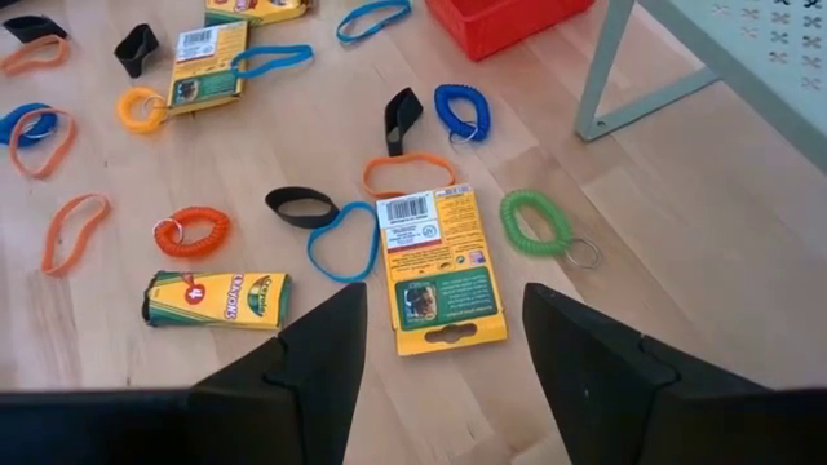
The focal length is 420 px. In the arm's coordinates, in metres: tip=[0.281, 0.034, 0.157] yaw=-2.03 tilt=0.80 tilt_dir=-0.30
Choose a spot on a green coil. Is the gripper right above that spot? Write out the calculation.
Green coil: at (523, 198)
Spot straight below the gripper: (471, 371)
Error right in the picture ≈ 0.044 m
Error up in the picture ≈ 0.119 m
Picture right, in the arm's axes = (cos(yaw), sin(yaw)) = (cos(-2.03), sin(-2.03)) = (-0.443, -0.896)
Picture up, in the arm's axes = (-sin(yaw), cos(yaw)) = (0.896, -0.443)
Move = error right * picture right + error up * picture up = 0.044 * (-0.443, -0.896) + 0.119 * (0.896, -0.443) = (0.087, -0.092) m
New position = tip + move = (0.281, 0.034) + (0.087, -0.092) = (0.368, -0.058) m
Length of the move = sqrt(0.087^2 + (-0.092)^2) = 0.127 m
Lined up (within 0.02 m)? 0.127 >= 0.02, so no
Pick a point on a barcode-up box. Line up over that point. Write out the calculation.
Barcode-up box: at (446, 302)
Spot straight below the gripper: (471, 371)
Error right in the picture ≈ -0.014 m
Error up in the picture ≈ 0.041 m
Picture right, in the arm's axes = (cos(yaw), sin(yaw)) = (cos(-2.03), sin(-2.03)) = (-0.443, -0.896)
Picture up, in the arm's axes = (-sin(yaw), cos(yaw)) = (0.896, -0.443)
Move = error right * picture right + error up * picture up = -0.014 * (-0.443, -0.896) + 0.041 * (0.896, -0.443) = (0.043, -0.006) m
New position = tip + move = (0.281, 0.034) + (0.043, -0.006) = (0.324, 0.028) m
Length of the move = sqrt(0.043^2 + (-0.006)^2) = 0.043 m
Lined up already (within 0.02 m)? 0.043 >= 0.02, so no
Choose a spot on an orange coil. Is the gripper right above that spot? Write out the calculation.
Orange coil: at (194, 215)
Spot straight below the gripper: (471, 371)
Error right in the picture ≈ -0.212 m
Error up in the picture ≈ 0.119 m
Picture right, in the arm's axes = (cos(yaw), sin(yaw)) = (cos(-2.03), sin(-2.03)) = (-0.443, -0.896)
Picture up, in the arm's axes = (-sin(yaw), cos(yaw)) = (0.896, -0.443)
Move = error right * picture right + error up * picture up = -0.212 * (-0.443, -0.896) + 0.119 * (0.896, -0.443) = (0.201, 0.137) m
New position = tip + move = (0.281, 0.034) + (0.201, 0.137) = (0.482, 0.171) m
Length of the move = sqrt(0.201^2 + 0.137^2) = 0.243 m
Lined up (within 0.02 m)? 0.243 >= 0.02, so no
